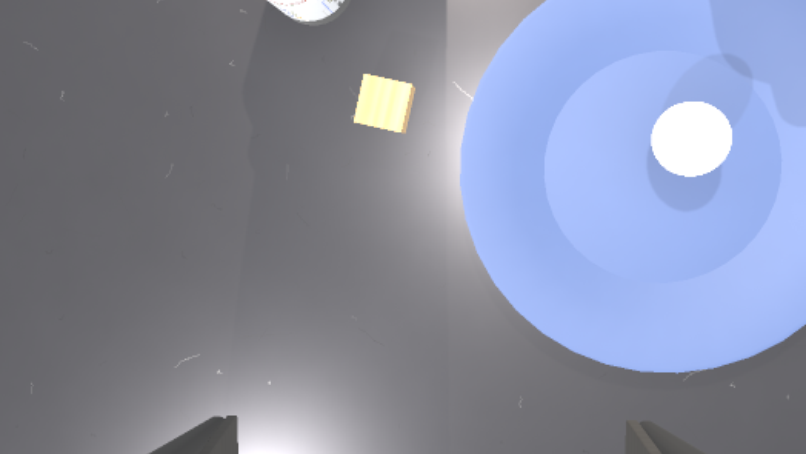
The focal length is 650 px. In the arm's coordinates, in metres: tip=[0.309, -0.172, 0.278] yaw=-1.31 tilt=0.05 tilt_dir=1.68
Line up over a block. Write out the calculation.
Block: pixel (385, 103)
Going straight down, the gripper lands at: (452, 236)
Error right in the picture ≈ -0.041 m
Error up in the picture ≈ 0.087 m
Picture right, in the arm's axes = (cos(yaw), sin(yaw)) = (cos(-1.31), sin(-1.31)) = (0.258, -0.966)
Picture up, in the arm's axes = (-sin(yaw), cos(yaw)) = (0.966, 0.258)
Move = error right * picture right + error up * picture up = -0.041 * (0.258, -0.966) + 0.087 * (0.966, 0.258) = (0.073, 0.062) m
Goal = tip + move = (0.309, -0.172) + (0.073, 0.062) = (0.382, -0.110) m
Length of the move = sqrt(0.073^2 + 0.062^2) = 0.096 m
Lined up already (within 0.02 m)? 0.096 >= 0.02, so no
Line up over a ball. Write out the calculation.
Ball: pixel (691, 139)
Going straight down, the gripper lands at: (452, 236)
Error right in the picture ≈ 0.137 m
Error up in the picture ≈ 0.065 m
Picture right, in the arm's axes = (cos(yaw), sin(yaw)) = (cos(-1.31), sin(-1.31)) = (0.258, -0.966)
Picture up, in the arm's axes = (-sin(yaw), cos(yaw)) = (0.966, 0.258)
Move = error right * picture right + error up * picture up = 0.137 * (0.258, -0.966) + 0.065 * (0.966, 0.258) = (0.098, -0.116) m
Goal = tip + move = (0.309, -0.172) + (0.098, -0.116) = (0.407, -0.288) m
Length of the move = sqrt(0.098^2 + (-0.116)^2) = 0.152 m
Lined up already (within 0.02 m)? 0.152 >= 0.02, so no
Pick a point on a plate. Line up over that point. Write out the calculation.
Plate: pixel (648, 228)
Going straight down, the gripper lands at: (452, 236)
Error right in the picture ≈ 0.127 m
Error up in the picture ≈ 0.007 m
Picture right, in the arm's axes = (cos(yaw), sin(yaw)) = (cos(-1.31), sin(-1.31)) = (0.258, -0.966)
Picture up, in the arm's axes = (-sin(yaw), cos(yaw)) = (0.966, 0.258)
Move = error right * picture right + error up * picture up = 0.127 * (0.258, -0.966) + 0.007 * (0.966, 0.258) = (0.040, -0.121) m
Goal = tip + move = (0.309, -0.172) + (0.040, -0.121) = (0.349, -0.293) m
Length of the move = sqrt(0.040^2 + (-0.121)^2) = 0.127 m
Lined up already (within 0.02 m)? 0.127 >= 0.02, so no
